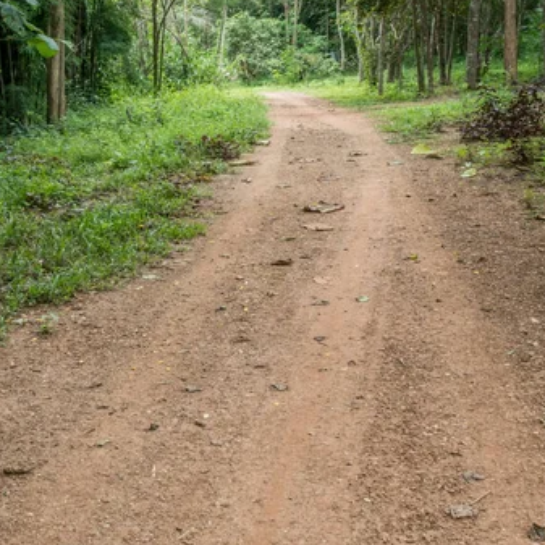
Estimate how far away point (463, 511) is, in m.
2.408
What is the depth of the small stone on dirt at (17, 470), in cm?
274.6
